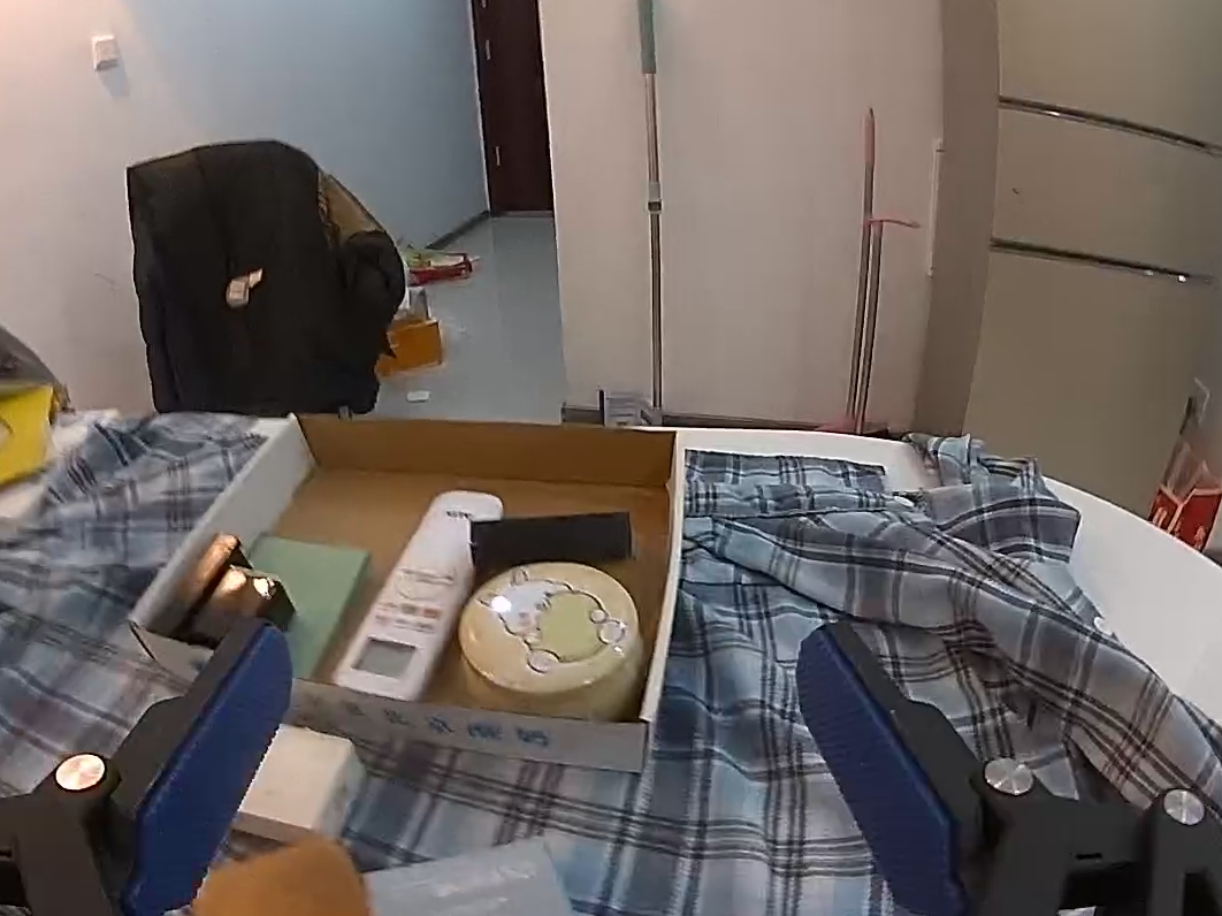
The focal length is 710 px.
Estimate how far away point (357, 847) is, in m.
0.23
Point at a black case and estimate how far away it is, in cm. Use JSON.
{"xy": [554, 541], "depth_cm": 29.9}
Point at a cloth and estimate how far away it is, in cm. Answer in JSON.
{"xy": [830, 587], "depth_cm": 32.7}
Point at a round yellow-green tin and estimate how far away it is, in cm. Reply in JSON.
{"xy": [554, 639], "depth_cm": 25.7}
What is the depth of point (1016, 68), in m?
0.84
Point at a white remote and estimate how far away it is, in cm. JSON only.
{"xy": [415, 598], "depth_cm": 32.4}
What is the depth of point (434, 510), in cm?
38.3
